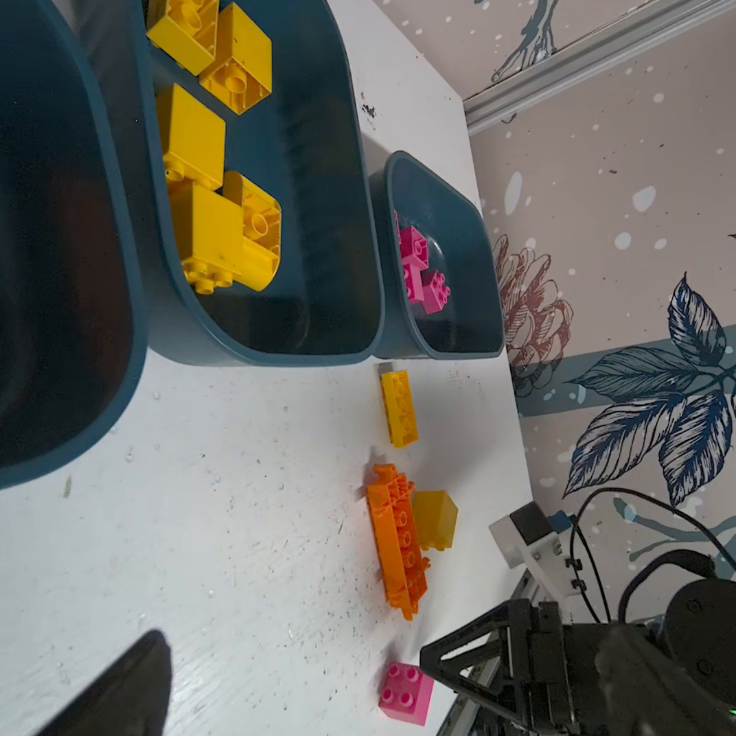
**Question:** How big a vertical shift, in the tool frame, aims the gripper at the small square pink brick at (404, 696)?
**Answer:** 261 millimeters down

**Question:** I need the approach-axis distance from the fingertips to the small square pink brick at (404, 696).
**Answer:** 149 millimeters

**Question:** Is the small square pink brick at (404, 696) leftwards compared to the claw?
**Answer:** nope

